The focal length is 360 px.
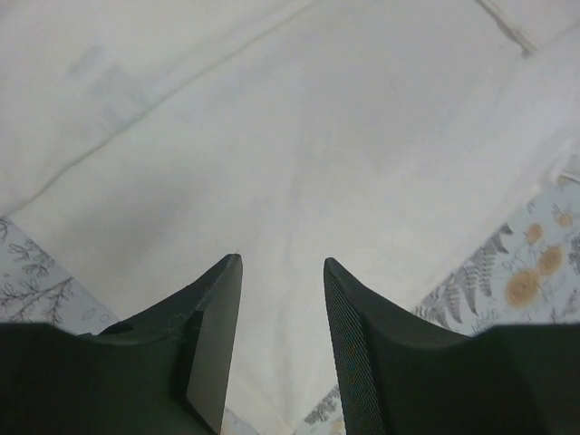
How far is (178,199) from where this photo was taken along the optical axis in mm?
256

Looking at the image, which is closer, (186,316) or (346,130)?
(186,316)

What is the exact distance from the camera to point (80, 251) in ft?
0.810

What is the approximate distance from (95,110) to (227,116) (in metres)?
0.087

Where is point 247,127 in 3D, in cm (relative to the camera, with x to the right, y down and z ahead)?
(-2.5, -6.8, 25.9)

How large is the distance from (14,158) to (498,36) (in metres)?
0.378

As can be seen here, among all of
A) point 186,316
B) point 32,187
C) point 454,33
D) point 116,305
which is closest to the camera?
point 186,316

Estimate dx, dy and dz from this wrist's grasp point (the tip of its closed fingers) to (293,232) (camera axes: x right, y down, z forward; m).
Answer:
(0.010, -0.009, 0.133)

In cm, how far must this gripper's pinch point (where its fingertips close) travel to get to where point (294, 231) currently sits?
13.4

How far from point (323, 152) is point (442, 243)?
0.460ft

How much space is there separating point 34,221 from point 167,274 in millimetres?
94

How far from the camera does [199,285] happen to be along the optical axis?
0.108 meters

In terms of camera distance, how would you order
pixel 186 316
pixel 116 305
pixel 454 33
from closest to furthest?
pixel 186 316 → pixel 116 305 → pixel 454 33

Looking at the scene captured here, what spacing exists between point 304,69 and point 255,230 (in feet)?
0.412

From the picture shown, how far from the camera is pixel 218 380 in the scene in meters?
0.104

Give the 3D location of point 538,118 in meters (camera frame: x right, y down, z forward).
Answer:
(0.232, -0.093, 0.319)

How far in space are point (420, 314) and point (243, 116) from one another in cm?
23.5

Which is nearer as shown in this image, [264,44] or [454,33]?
[264,44]

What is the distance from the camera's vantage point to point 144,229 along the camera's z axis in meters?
0.254

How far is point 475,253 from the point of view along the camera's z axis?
329 mm

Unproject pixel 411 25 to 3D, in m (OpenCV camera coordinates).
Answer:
(0.101, -0.152, 0.274)

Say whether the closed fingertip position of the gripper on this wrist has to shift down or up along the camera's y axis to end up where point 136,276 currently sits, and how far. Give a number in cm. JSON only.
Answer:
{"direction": "down", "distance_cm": 2.3}

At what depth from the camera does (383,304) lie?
9.3 centimetres

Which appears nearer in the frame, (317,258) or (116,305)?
(116,305)

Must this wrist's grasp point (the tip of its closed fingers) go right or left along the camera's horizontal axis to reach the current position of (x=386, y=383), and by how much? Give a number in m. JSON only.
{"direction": "right", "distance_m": 0.018}

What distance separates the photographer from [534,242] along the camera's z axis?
0.344 metres

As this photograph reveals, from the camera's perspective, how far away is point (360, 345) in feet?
0.248
